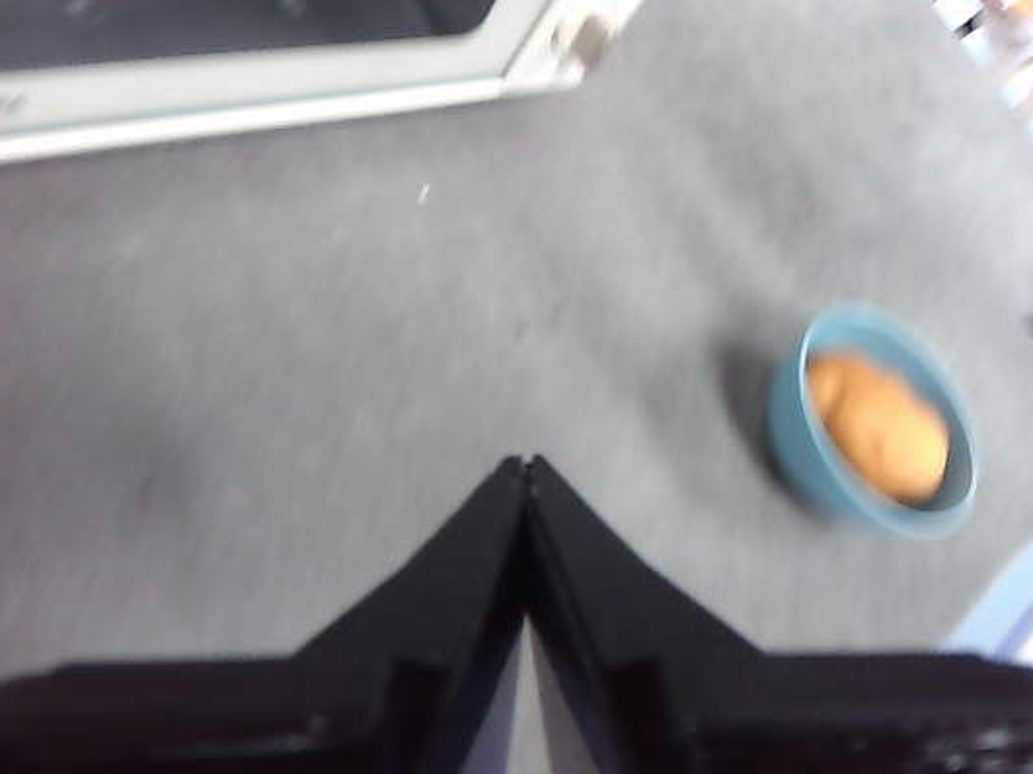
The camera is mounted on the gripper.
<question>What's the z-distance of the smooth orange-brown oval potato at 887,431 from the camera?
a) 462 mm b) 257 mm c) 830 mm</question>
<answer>a)</answer>
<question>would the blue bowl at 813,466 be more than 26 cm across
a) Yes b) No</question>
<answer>b)</answer>
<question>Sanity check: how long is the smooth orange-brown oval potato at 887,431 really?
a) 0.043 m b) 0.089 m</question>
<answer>b)</answer>
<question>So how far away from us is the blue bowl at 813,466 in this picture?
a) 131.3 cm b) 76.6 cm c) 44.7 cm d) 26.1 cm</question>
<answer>c)</answer>
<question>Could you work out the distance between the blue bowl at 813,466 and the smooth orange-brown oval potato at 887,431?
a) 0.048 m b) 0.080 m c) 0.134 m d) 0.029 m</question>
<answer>a)</answer>
